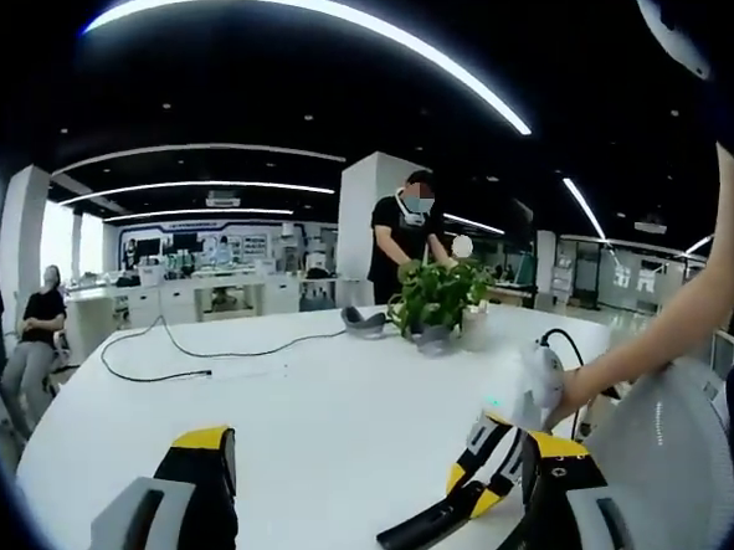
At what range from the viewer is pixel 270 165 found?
2.73 metres

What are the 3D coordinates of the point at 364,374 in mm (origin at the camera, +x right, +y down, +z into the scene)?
(-7, 230, 582)

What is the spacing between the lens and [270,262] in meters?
2.58

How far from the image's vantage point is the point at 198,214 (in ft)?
10.15

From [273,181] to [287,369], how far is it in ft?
9.38

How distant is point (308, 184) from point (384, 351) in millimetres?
2884

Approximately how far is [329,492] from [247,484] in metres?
0.11

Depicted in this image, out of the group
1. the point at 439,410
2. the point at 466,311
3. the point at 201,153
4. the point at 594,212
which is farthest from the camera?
the point at 594,212

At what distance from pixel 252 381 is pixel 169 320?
1742mm

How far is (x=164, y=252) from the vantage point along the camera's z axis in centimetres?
274.8

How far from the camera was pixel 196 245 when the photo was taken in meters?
3.07

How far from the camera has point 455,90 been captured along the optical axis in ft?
5.08

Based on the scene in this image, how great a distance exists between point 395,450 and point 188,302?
206.7cm

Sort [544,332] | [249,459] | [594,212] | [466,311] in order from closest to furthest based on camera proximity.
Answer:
1. [249,459]
2. [466,311]
3. [544,332]
4. [594,212]

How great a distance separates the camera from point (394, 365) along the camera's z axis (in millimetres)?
636

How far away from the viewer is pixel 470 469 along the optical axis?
0.703ft

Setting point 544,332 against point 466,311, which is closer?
point 466,311

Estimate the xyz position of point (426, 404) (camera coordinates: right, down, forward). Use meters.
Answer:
(0.114, 0.248, 0.455)

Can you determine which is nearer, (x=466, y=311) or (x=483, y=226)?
(x=466, y=311)

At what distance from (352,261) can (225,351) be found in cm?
196.9

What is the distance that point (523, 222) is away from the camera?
1.90m

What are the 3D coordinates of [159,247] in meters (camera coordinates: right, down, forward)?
(-2.777, -0.446, 2.699)

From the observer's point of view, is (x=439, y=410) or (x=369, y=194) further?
(x=369, y=194)
